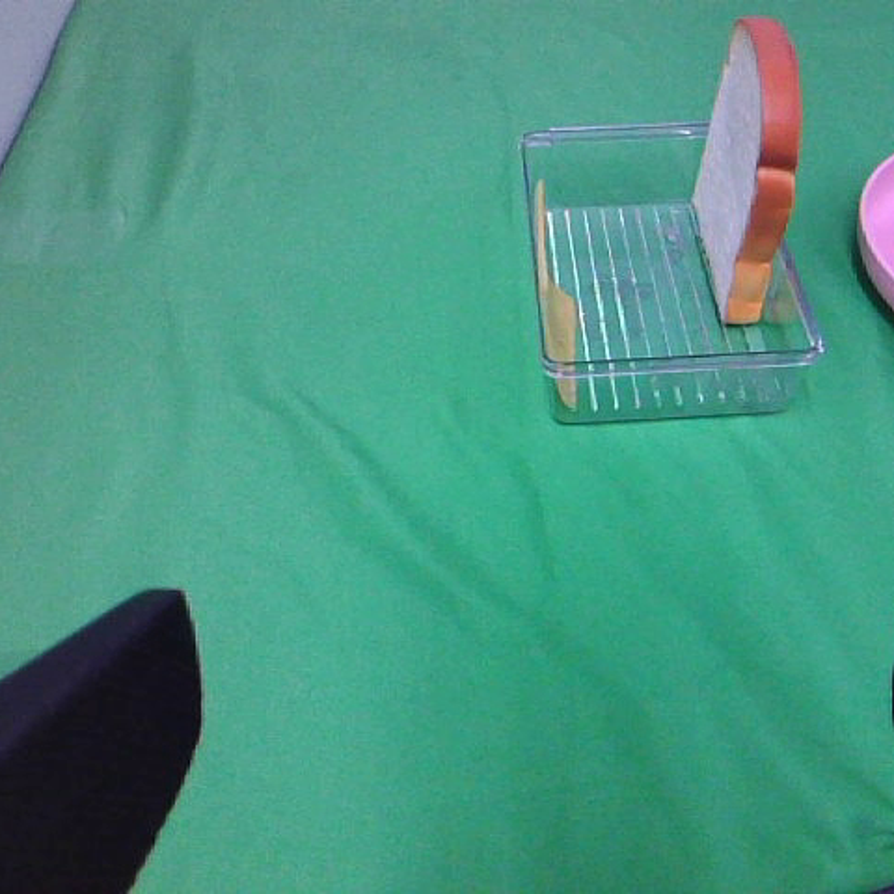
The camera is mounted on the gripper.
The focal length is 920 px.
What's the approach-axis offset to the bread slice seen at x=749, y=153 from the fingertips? 356 mm.
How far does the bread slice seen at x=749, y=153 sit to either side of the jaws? 103 mm right.
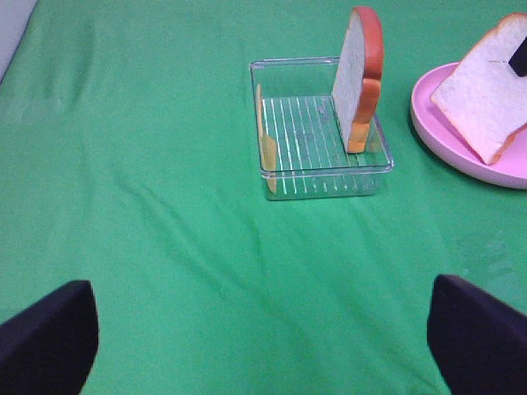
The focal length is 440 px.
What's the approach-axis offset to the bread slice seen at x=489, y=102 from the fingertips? 373 mm.
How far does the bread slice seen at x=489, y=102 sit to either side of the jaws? 250 mm right.
